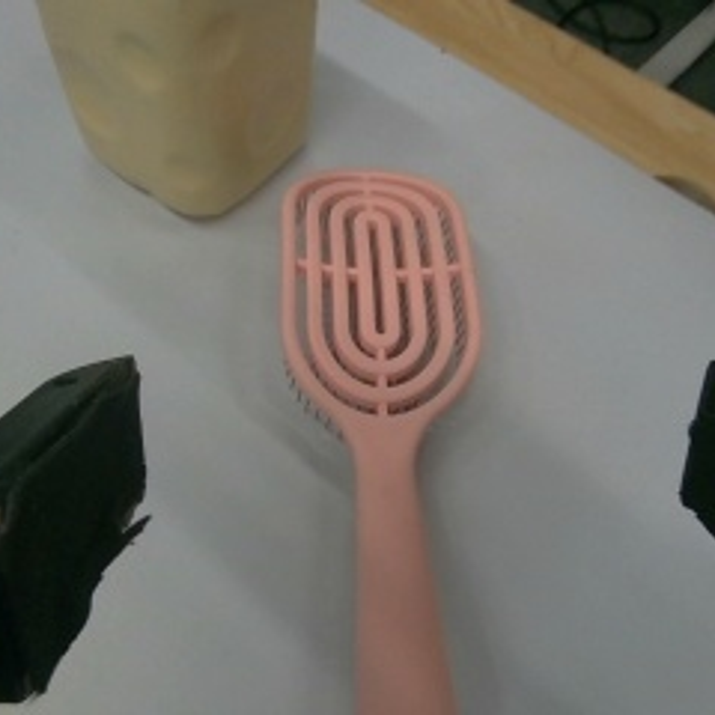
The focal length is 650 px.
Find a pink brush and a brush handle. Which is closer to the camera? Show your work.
Pink brush: at (382, 311), depth ≈ 23.5 cm
Brush handle: at (403, 665), depth ≈ 18.0 cm
Depths: 18.0 < 23.5
Closer: brush handle
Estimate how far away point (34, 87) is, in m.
0.31
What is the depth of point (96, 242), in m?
0.27
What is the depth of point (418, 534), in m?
0.20
